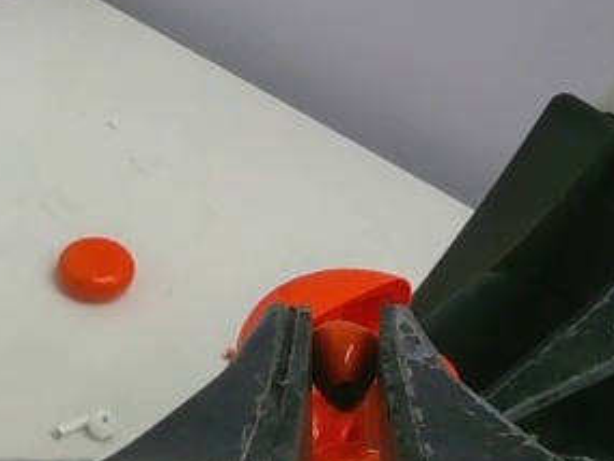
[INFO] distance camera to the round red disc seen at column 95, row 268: 552 millimeters
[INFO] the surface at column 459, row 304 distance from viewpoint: 210 millimeters
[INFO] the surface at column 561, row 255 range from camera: 230 millimeters
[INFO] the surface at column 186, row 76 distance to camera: 800 millimeters
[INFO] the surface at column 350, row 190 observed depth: 731 millimeters
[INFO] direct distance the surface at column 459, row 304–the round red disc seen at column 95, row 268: 384 millimeters
